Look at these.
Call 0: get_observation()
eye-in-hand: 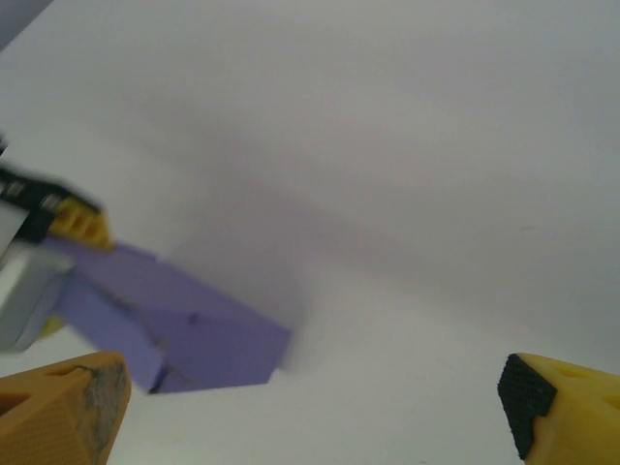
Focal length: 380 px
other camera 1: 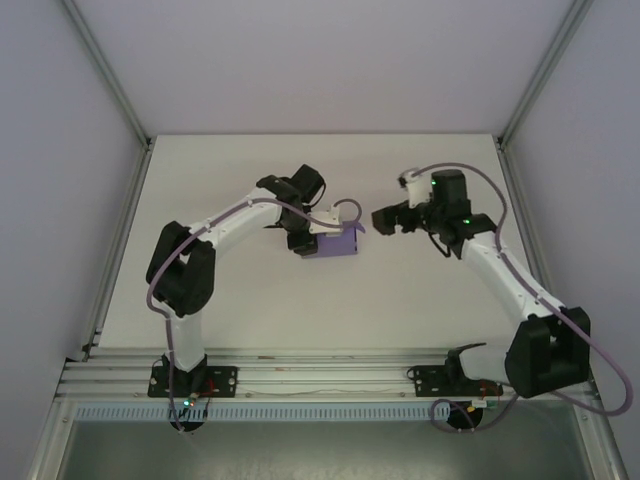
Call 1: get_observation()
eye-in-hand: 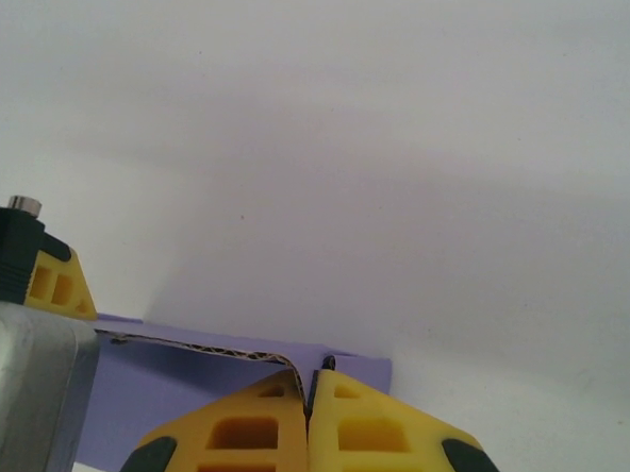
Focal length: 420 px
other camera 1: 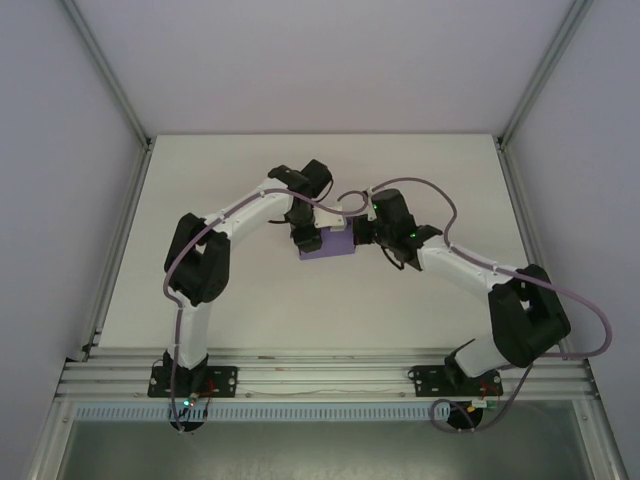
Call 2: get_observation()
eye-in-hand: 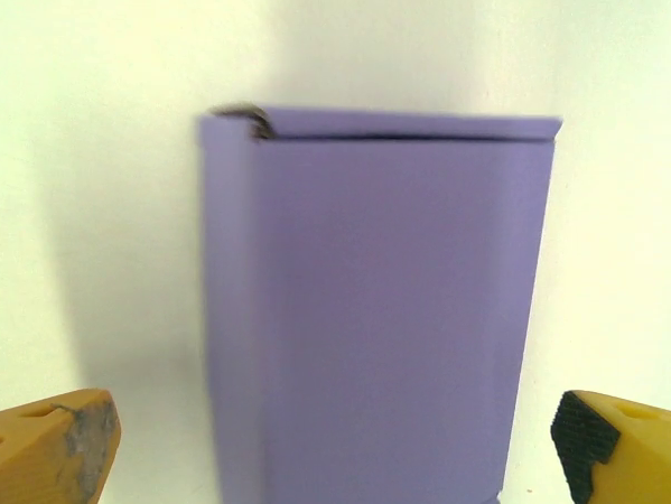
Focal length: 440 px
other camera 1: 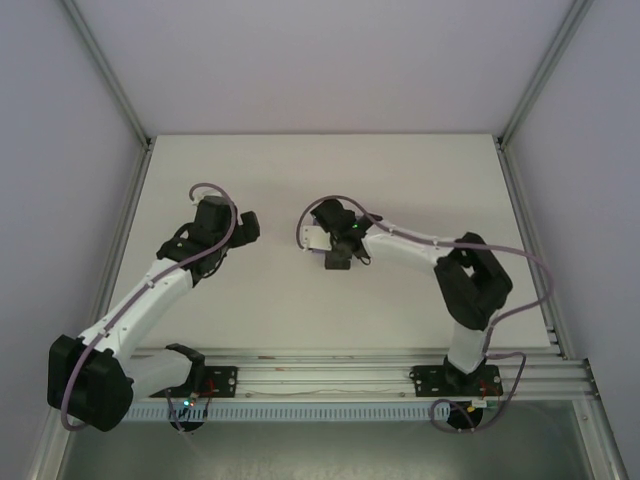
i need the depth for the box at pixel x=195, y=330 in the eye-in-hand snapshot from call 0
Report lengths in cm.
18.0
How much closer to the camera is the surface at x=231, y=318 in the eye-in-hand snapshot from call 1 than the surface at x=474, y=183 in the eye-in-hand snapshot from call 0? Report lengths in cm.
6.9
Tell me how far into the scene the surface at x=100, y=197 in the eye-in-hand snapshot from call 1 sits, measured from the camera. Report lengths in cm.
29.8
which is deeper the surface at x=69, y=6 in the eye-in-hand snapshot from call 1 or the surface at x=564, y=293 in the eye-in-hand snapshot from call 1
surface at x=69, y=6 in the eye-in-hand snapshot from call 1
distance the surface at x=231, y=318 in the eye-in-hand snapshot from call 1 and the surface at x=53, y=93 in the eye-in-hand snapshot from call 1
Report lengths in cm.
27.9
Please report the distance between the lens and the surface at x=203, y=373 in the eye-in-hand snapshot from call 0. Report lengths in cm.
18.8
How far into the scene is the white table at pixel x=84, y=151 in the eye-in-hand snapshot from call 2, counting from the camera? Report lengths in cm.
11.2
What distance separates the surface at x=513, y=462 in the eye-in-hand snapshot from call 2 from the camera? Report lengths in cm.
25.8
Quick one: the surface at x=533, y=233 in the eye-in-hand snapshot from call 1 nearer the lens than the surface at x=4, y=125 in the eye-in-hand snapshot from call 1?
Yes.
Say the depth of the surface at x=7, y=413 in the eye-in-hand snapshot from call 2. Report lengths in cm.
7.9
